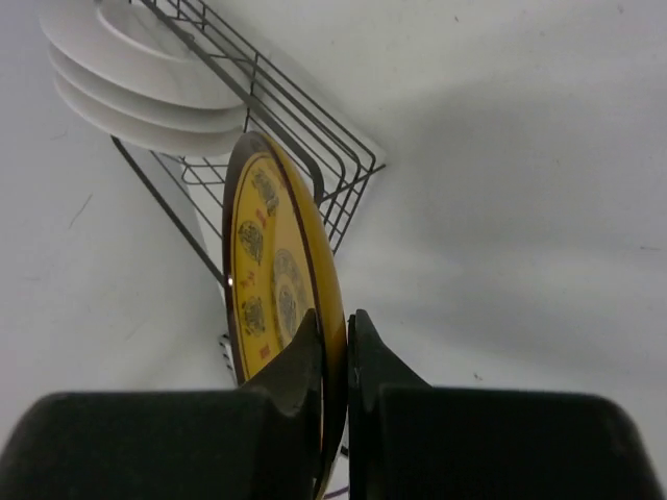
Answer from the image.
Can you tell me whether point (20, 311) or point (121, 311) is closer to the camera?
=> point (20, 311)
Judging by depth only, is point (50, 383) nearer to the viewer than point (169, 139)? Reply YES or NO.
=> NO
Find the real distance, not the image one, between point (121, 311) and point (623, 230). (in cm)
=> about 81.3 centimetres
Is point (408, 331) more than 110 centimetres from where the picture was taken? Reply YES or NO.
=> NO
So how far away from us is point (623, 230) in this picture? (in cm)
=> about 27.1 centimetres
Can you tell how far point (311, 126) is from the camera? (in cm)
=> about 45.0 centimetres
